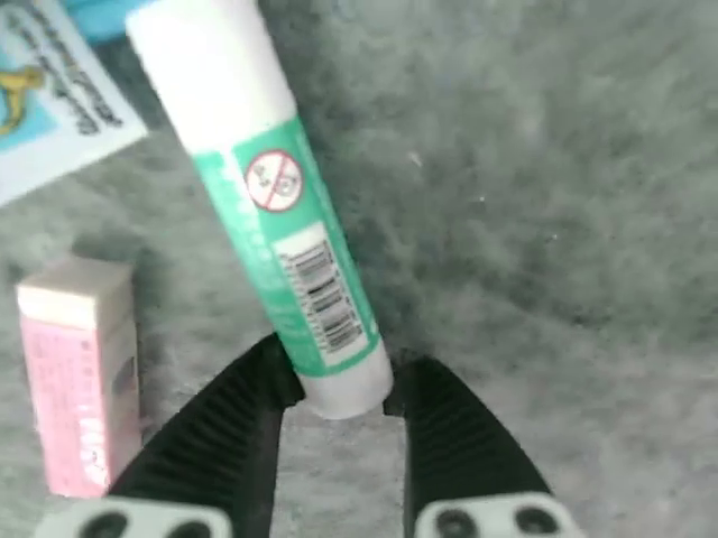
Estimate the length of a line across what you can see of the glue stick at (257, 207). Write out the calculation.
Real span ≈ 2.0 cm
Opposite edges: (223, 224), (321, 177)
Apparent span = √((321 − 223)² + (224 − 177)²) = 109 px
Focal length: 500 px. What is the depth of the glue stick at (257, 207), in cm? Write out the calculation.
Distance = focal length × real span / apparent span = 500 × 2.0 / 109 = 9.2 cm
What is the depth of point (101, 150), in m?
0.086
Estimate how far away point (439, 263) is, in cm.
10.9
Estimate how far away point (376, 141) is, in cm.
9.8
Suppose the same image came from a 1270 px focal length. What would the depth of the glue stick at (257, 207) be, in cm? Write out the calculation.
Distance = focal length × real span / apparent span = 1270 × 2.0 / 109 = 23.3 cm
